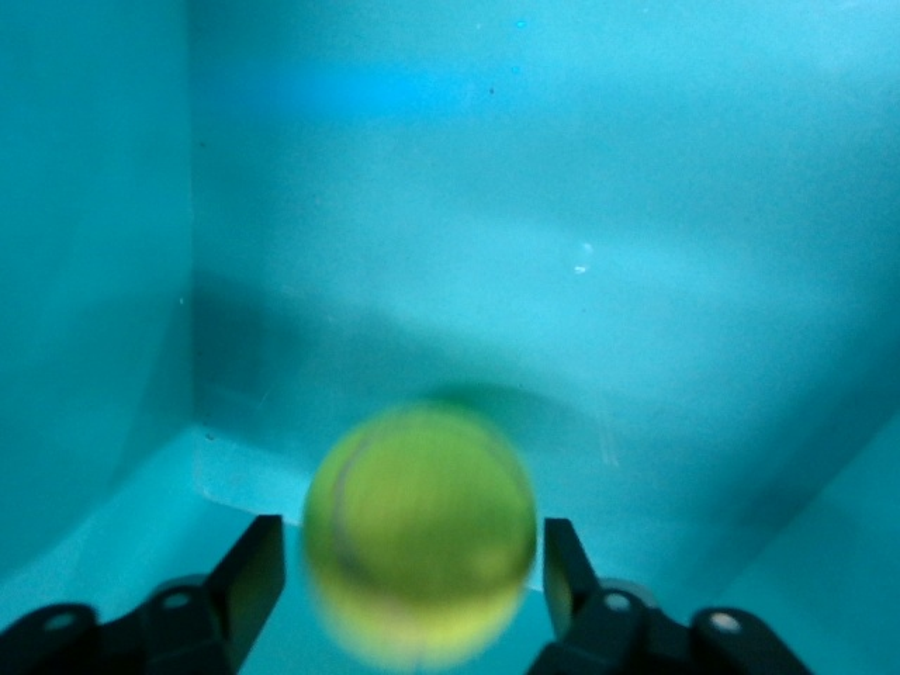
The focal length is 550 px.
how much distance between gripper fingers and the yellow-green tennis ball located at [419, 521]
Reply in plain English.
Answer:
Distance is 3.4 centimetres.
